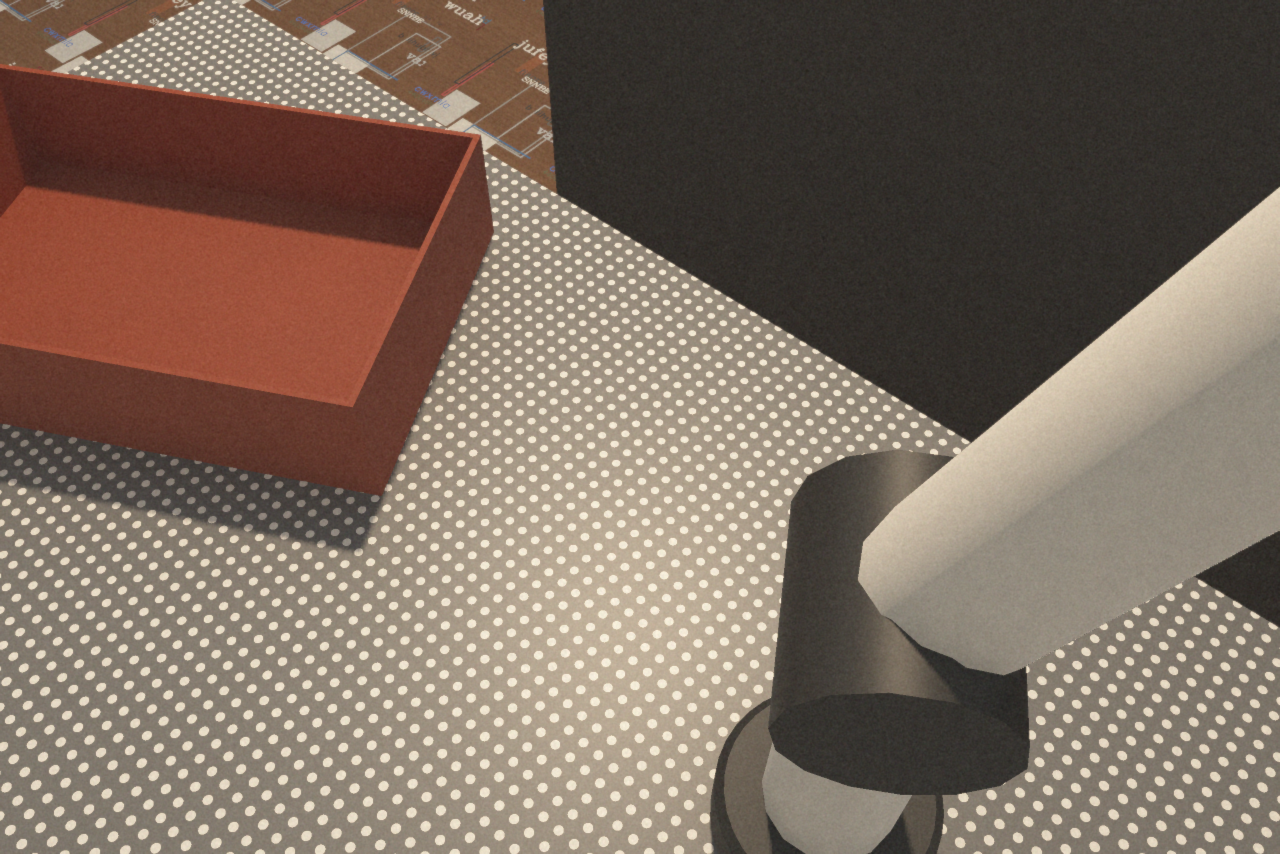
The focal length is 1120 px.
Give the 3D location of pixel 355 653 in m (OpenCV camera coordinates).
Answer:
(-0.135, 0.108, 0.531)

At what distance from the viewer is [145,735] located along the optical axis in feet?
1.661

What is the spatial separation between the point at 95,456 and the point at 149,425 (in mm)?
46

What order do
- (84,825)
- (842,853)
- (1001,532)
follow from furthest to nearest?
1. (84,825)
2. (842,853)
3. (1001,532)

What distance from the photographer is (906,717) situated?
29.7cm

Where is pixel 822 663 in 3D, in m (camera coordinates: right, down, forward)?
(0.049, 0.064, 0.302)

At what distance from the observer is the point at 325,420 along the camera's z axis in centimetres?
53.8

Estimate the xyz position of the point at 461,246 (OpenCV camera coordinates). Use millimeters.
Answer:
(-103, -104, 643)

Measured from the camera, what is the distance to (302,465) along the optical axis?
577 mm

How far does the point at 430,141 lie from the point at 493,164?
9.6cm

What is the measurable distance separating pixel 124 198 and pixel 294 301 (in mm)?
154

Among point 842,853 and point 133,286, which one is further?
point 133,286

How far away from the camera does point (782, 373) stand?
25.04 inches

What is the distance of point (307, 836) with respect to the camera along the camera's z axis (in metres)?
0.480

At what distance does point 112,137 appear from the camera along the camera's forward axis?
27.76 inches

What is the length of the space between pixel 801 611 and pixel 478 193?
0.413 metres

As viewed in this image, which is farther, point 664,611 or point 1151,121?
point 1151,121

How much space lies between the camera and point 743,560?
0.563 m

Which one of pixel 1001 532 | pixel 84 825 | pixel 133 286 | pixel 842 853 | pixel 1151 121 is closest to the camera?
pixel 1001 532

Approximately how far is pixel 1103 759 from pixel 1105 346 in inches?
12.97

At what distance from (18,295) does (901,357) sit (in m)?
0.807

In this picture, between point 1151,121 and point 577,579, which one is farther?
point 1151,121

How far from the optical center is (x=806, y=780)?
1.282 feet
